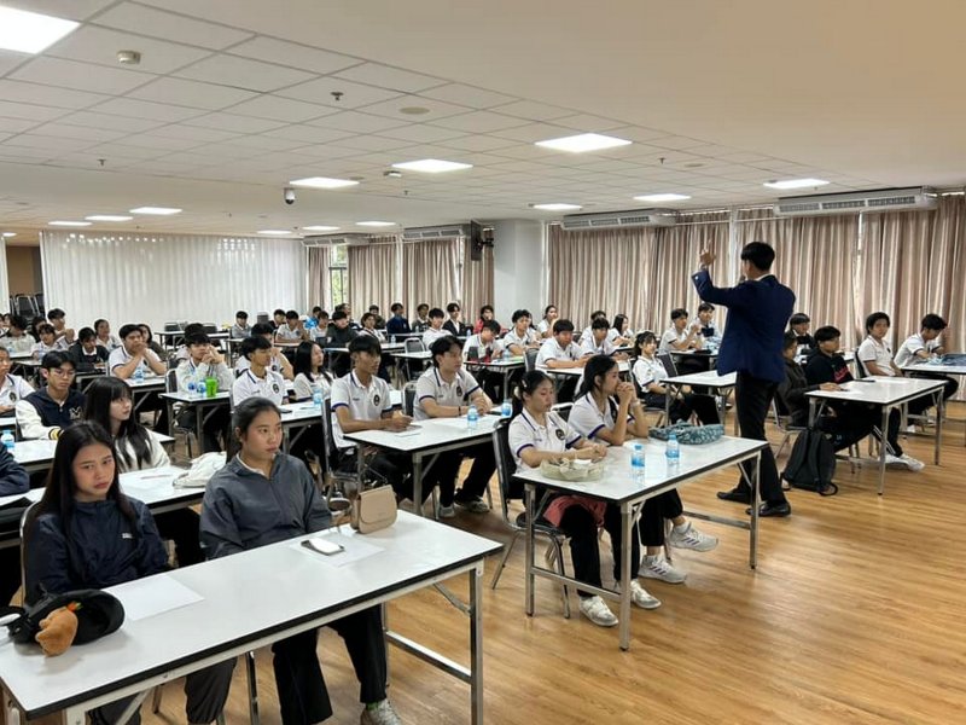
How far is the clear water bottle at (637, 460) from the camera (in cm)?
362.1
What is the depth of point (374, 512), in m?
2.703
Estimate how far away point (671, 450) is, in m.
3.807
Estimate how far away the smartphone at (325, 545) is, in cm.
253.5
